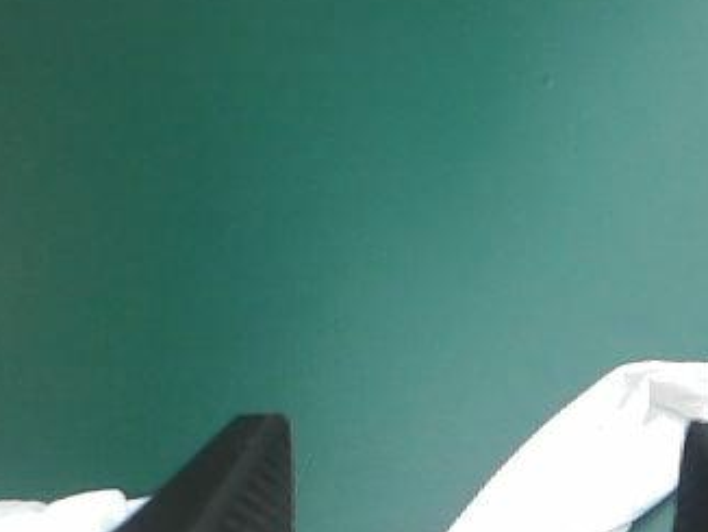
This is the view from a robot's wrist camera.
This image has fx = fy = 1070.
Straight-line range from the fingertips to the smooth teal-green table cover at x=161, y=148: 42.0cm.
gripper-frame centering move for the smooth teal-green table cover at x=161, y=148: Left by 15.0cm / down by 7.9cm.
